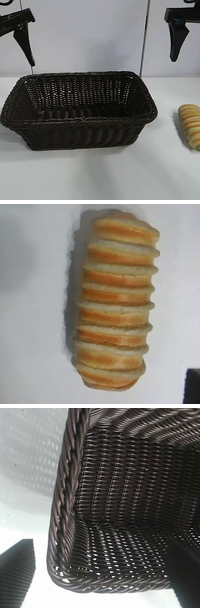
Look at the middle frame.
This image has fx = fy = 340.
In reality, the bread seen at (115, 302) is 58 mm wide.
The bread seen at (115, 302) has a depth from the camera of 257 mm.
The longest visible dimension of the bread seen at (115, 302) is 139 mm.
